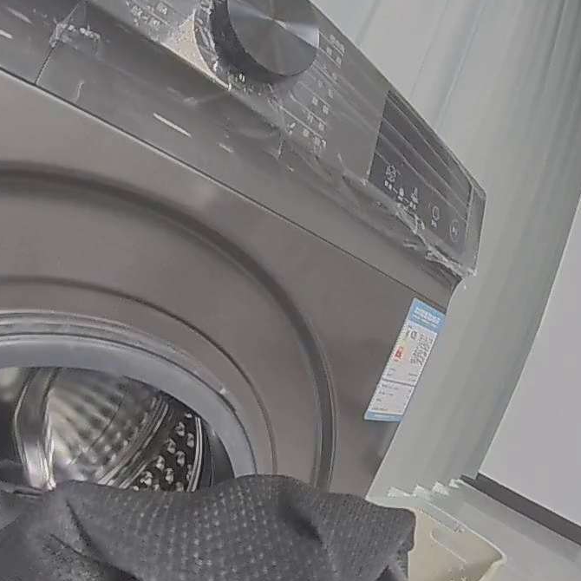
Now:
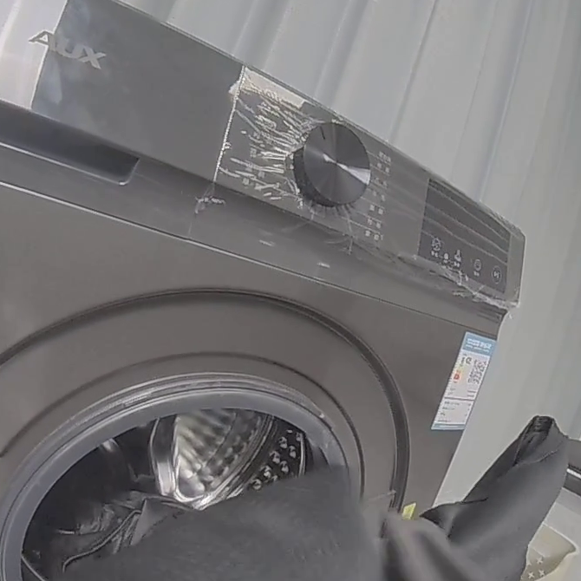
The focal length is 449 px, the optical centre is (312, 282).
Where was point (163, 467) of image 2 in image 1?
[32, 452]
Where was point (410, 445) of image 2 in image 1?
[336, 437]
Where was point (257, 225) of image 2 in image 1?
[146, 85]
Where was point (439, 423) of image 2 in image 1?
[373, 412]
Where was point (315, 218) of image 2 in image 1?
[234, 91]
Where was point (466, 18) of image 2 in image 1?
out of view
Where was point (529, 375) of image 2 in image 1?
[447, 375]
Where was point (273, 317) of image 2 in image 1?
[159, 236]
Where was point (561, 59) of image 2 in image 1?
[509, 55]
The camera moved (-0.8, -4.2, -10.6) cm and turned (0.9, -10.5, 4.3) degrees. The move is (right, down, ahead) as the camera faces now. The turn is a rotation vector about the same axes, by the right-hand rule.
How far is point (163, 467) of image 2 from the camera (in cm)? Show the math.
Same point in image 1: (32, 452)
Lens distortion: too large to triangulate
Estimated depth ≈ 61.2 cm
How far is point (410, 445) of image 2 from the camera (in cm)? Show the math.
Same point in image 1: (336, 437)
Lens distortion: too large to triangulate
Estimated depth ≈ 45.0 cm
